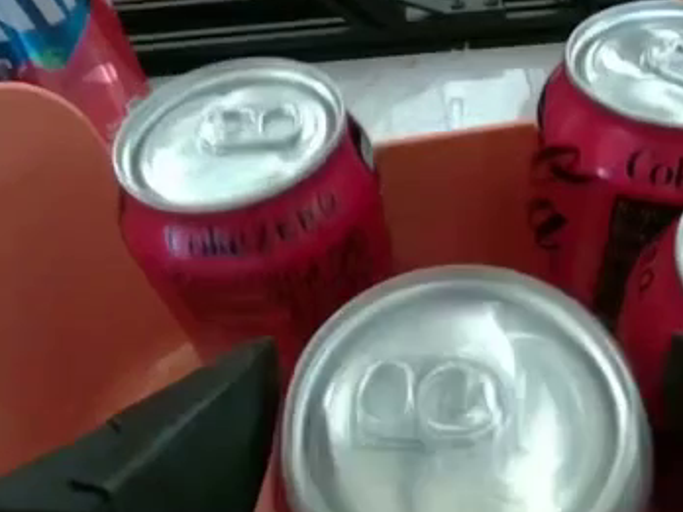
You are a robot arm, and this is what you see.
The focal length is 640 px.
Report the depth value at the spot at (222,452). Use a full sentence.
The depth of the spot at (222,452) is 8.3 centimeters.

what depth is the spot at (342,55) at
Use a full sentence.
Measured from the camera, the spot at (342,55) is 41.5 centimeters away.

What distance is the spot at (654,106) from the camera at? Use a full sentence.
The z-distance from the camera to the spot at (654,106) is 14.1 centimeters.

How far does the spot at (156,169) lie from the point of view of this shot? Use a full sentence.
The spot at (156,169) appears at a camera distance of 16.2 centimeters.

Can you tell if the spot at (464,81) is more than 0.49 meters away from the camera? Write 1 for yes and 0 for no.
0

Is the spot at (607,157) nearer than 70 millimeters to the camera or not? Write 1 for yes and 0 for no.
0

